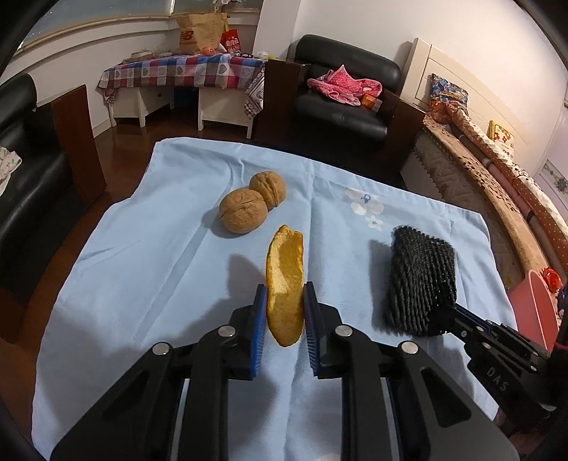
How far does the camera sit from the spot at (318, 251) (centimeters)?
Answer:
18.2 cm or so.
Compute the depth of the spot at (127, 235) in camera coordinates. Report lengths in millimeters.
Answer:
Close to 139 mm.
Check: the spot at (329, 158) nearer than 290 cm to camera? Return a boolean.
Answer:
True
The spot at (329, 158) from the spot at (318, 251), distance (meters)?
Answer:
approx 1.156 m
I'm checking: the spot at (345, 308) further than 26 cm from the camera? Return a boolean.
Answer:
False
